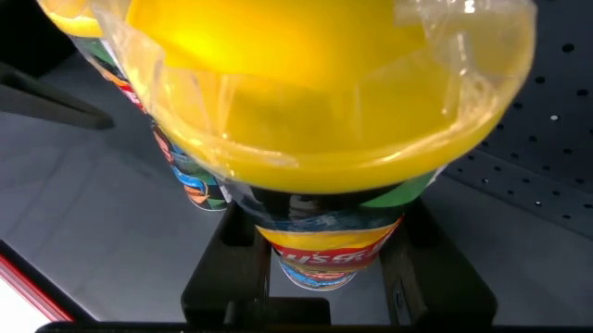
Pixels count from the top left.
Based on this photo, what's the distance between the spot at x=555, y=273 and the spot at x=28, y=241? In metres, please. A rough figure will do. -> 0.46 m
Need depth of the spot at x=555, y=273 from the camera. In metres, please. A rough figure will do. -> 0.25 m
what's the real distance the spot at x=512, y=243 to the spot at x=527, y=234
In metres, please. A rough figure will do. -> 0.02 m
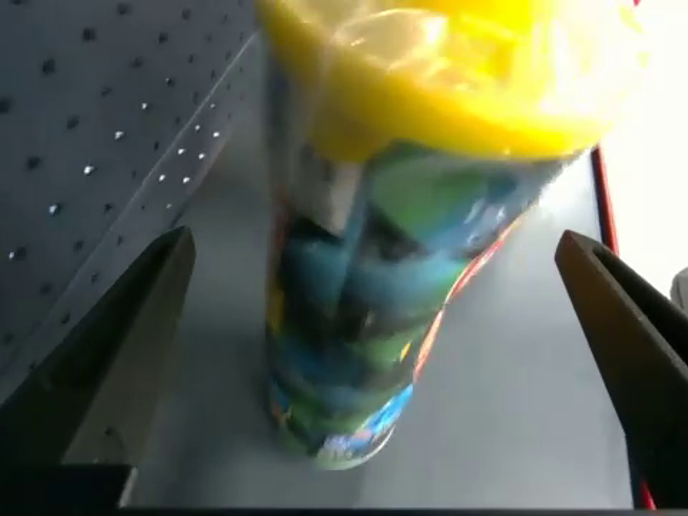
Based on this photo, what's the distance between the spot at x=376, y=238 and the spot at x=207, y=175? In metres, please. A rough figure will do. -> 0.26 m
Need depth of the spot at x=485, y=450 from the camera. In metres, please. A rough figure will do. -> 0.22 m
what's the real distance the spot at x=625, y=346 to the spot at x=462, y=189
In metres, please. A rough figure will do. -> 0.05 m
